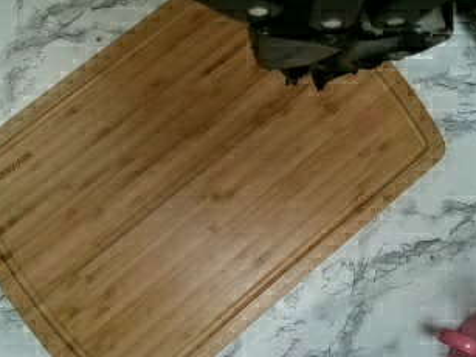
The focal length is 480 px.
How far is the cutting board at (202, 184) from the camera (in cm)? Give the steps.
Actual size ≈ 29.6 cm
Opposite edges: (100, 51), (285, 292)
Size in the image = √((285 - 100)² + (292 - 51)²) = 304 px
Depth = focal length · actual size / size in the image = 480 · 29.6 / 304 = 46.7 cm
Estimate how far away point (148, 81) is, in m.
0.47
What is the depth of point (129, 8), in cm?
50.5
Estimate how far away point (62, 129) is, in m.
0.47
